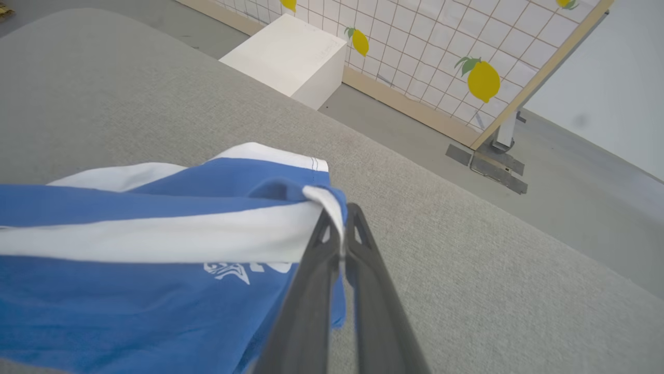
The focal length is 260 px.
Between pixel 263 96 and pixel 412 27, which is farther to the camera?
pixel 412 27

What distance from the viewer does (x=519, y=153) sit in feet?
2.648

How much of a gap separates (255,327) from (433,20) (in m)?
0.666

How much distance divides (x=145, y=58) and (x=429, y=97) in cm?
64.7

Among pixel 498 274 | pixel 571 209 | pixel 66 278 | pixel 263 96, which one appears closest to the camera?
pixel 66 278

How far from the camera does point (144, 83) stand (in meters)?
0.295

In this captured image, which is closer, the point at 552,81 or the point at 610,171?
the point at 552,81

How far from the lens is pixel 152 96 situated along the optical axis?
0.285 meters

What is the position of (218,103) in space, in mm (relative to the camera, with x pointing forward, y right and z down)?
(295, -133, -94)

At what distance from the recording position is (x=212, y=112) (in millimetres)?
285

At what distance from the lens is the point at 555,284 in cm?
23.9

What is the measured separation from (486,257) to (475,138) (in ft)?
1.921

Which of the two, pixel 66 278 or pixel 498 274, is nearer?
pixel 66 278

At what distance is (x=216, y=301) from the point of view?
0.176 meters

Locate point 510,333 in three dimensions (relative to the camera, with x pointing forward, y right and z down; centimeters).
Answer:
(20.9, 14.7, 12.3)

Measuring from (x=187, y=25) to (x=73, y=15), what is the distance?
665 mm

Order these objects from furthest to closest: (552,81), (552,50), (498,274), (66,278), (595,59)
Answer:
(552,81)
(595,59)
(552,50)
(498,274)
(66,278)

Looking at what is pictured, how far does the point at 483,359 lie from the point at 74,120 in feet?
1.447

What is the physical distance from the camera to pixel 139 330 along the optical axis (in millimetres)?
163

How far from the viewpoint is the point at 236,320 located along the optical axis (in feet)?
0.560

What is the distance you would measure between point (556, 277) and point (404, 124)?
0.616 m

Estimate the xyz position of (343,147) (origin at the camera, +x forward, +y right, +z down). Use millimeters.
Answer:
(289, 11, -42)

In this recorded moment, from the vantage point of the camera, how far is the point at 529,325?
215 millimetres
